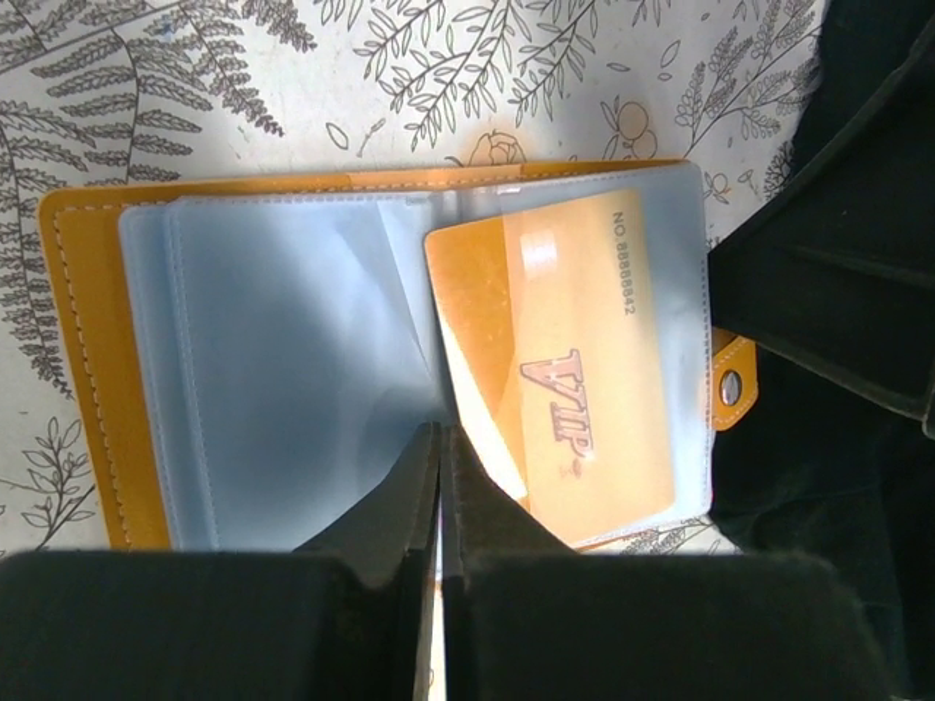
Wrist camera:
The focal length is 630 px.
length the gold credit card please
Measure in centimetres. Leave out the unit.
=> 8.3
